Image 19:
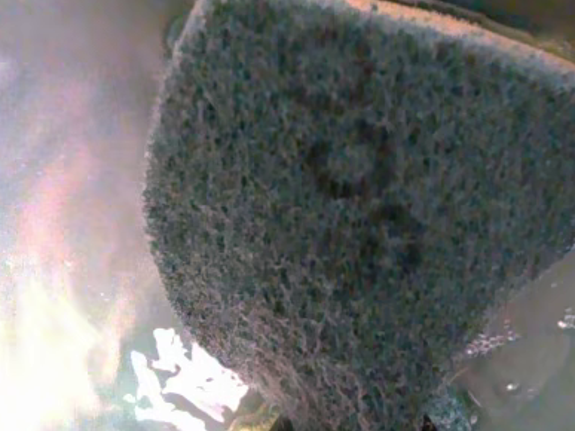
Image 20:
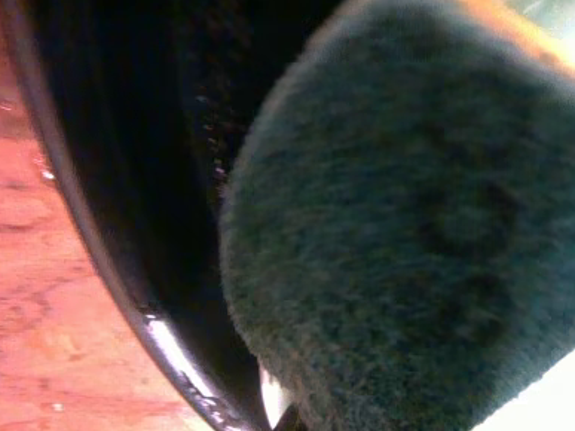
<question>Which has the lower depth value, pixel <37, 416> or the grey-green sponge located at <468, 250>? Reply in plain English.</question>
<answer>Looking at pixel <37, 416> and the grey-green sponge located at <468, 250>, what sits nearer the lens is the grey-green sponge located at <468, 250>.</answer>
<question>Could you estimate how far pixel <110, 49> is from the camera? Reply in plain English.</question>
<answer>The depth of pixel <110, 49> is 8.3 cm.</answer>
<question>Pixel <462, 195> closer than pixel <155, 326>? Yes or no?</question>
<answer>Yes.</answer>
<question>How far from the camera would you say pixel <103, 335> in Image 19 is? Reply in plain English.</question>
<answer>Measured from the camera, pixel <103, 335> in Image 19 is 11.0 cm away.</answer>
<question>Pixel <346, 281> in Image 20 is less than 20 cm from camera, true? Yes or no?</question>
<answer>Yes.</answer>
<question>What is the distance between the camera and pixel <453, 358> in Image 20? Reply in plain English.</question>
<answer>Pixel <453, 358> in Image 20 is at a depth of 6.6 cm.</answer>
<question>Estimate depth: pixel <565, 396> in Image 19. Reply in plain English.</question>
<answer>By my estimate, pixel <565, 396> in Image 19 is 10.5 cm from the camera.</answer>
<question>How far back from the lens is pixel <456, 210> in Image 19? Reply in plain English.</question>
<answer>In camera coordinates, pixel <456, 210> in Image 19 has a depth of 6.4 cm.</answer>
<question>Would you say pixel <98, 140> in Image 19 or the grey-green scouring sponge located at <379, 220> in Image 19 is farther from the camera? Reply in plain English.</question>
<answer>Between the grey-green scouring sponge located at <379, 220> in Image 19 and pixel <98, 140> in Image 19, the one that lies farther from the camera is pixel <98, 140> in Image 19.</answer>
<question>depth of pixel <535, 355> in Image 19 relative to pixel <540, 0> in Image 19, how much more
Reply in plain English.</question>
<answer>Pixel <535, 355> in Image 19 is farther from the camera than pixel <540, 0> in Image 19 by 3.3 cm.</answer>
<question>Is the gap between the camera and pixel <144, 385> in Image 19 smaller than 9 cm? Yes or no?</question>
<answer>No.</answer>
